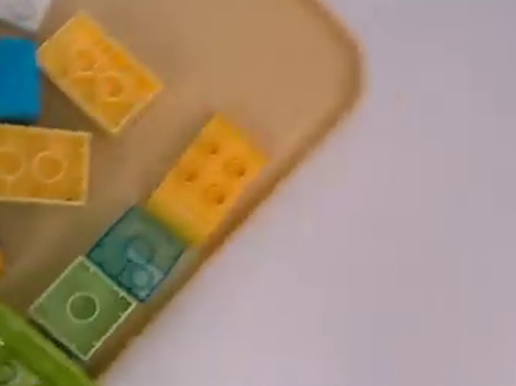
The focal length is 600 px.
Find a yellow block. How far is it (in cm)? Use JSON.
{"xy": [84, 61], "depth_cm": 26.7}
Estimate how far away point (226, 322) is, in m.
0.295
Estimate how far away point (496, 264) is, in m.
0.344
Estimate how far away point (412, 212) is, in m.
0.331
